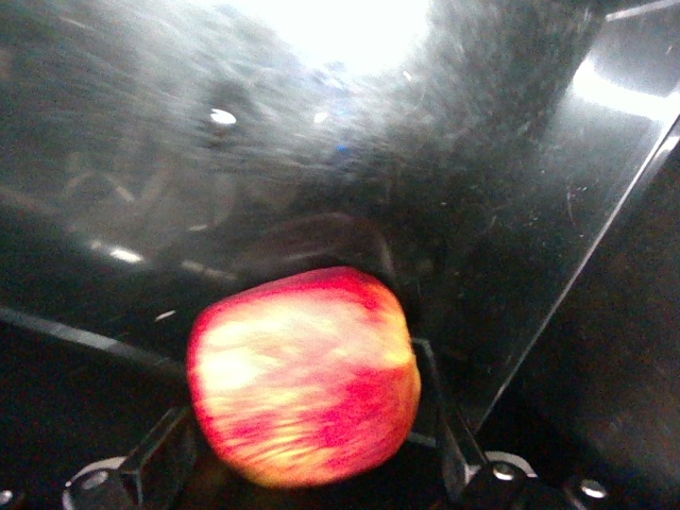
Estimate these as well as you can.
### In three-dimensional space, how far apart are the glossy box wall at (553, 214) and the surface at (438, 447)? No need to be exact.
97 mm

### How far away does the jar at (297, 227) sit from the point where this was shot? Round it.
I can't answer that: there isn't a jar in the photo.

